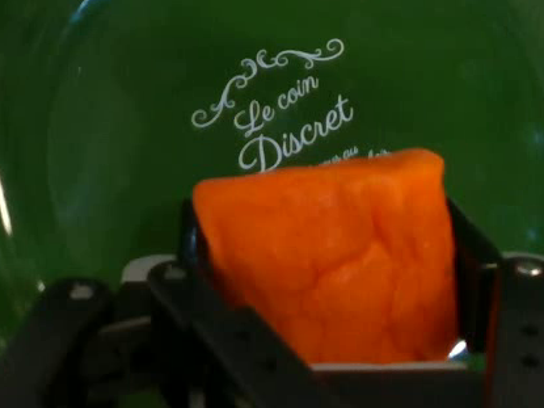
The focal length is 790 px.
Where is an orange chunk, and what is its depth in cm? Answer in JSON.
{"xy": [329, 252], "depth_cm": 15.4}
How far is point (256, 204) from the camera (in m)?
0.159
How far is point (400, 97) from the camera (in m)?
0.247
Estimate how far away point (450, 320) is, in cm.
15.4
